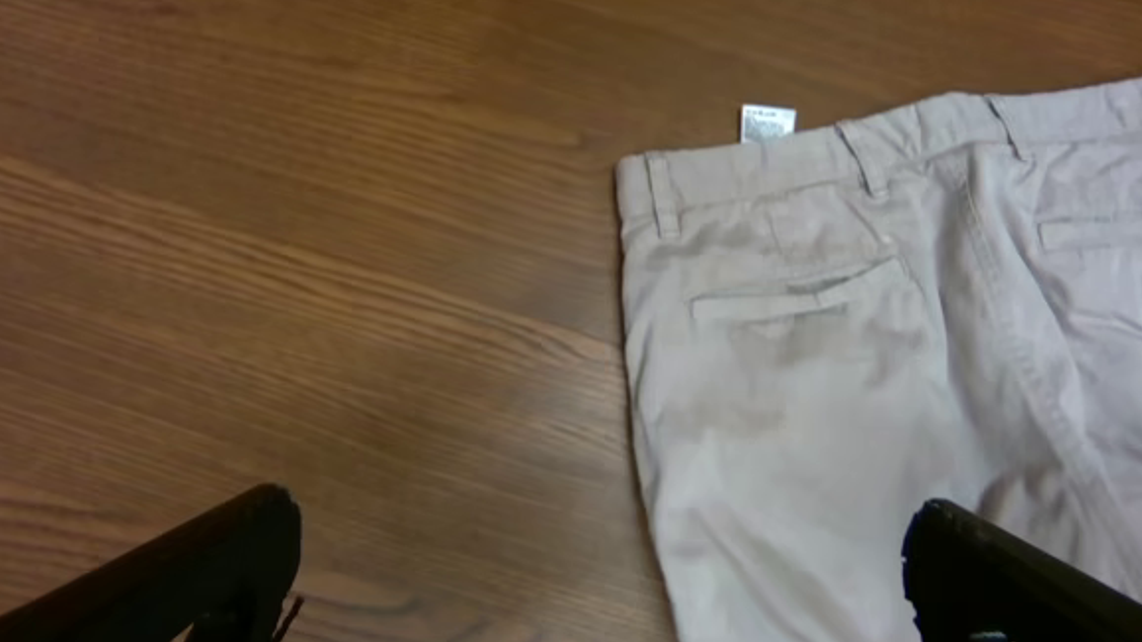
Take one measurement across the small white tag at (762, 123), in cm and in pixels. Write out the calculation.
Actual span ~ 3.6 cm
Endpoints: (741, 123), (795, 123)
Span in the image = 795 - 741 = 54 px
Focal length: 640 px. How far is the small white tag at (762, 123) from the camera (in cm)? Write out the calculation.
Depth = focal length * actual span / span in the image = 640 * 3.6 / 54 = 42.7 cm
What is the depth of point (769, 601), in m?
0.364
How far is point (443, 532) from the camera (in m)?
0.353
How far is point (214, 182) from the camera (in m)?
0.378
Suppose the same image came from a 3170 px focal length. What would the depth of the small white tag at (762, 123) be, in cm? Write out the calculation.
Depth = focal length * actual span / span in the image = 3170 * 3.6 / 54 = 211.3 cm
